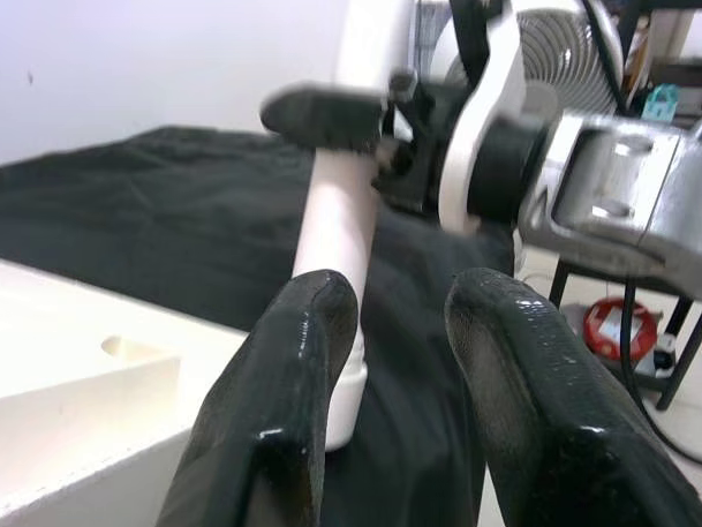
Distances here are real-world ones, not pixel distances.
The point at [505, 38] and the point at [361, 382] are 0.180 metres apart.
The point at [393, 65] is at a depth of 0.219 metres.
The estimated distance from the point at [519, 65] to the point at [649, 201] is 0.079 metres.
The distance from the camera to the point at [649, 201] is 0.165 metres.
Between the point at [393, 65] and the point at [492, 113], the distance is 0.055 metres.
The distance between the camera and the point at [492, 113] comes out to 0.194 metres.
